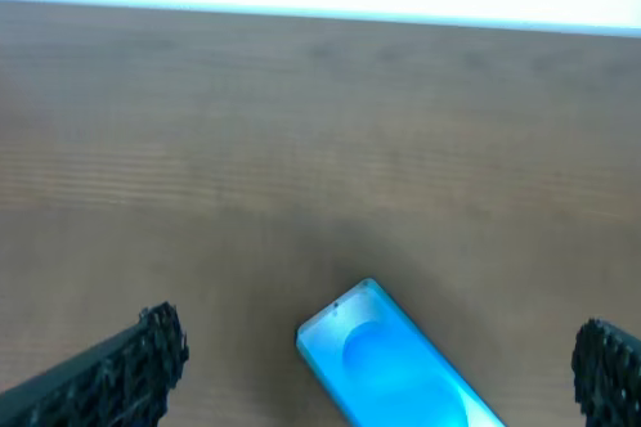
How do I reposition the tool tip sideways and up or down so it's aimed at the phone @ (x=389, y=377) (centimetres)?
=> right by 0.8 cm; down by 16.2 cm
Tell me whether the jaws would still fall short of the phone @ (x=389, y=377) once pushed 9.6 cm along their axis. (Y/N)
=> Y
